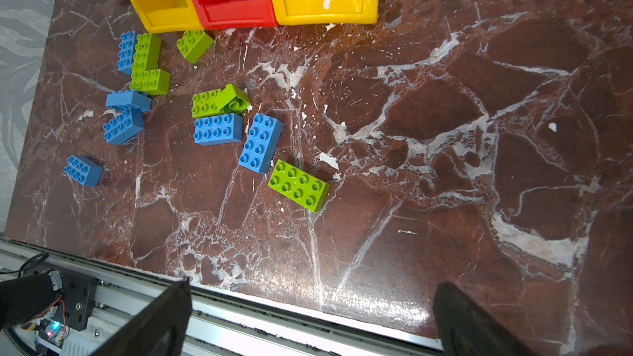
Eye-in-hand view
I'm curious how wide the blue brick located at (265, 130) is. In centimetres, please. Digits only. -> 3.7
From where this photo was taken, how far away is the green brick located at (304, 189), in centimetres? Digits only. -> 26.8
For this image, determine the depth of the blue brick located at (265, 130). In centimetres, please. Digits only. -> 29.9
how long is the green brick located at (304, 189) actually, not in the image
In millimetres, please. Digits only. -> 66
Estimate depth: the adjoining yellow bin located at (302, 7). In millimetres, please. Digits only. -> 281
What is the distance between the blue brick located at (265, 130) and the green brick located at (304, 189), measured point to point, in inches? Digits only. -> 3.3
